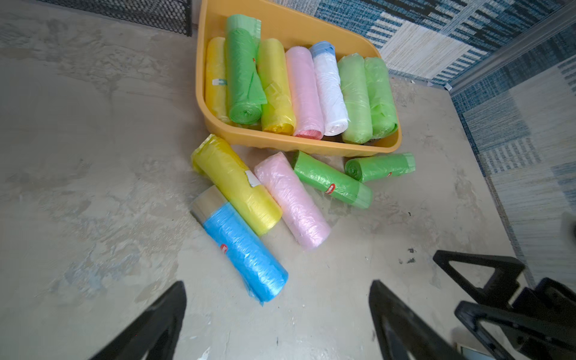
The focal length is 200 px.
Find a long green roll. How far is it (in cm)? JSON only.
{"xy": [330, 180], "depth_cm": 31.4}
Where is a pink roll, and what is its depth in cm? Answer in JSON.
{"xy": [293, 199], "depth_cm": 27.6}
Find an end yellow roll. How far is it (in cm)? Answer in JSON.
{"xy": [215, 77], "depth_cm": 28.5}
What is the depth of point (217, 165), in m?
0.254
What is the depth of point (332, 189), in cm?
31.9
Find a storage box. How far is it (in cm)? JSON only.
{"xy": [299, 146], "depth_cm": 28.9}
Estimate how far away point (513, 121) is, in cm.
53.3
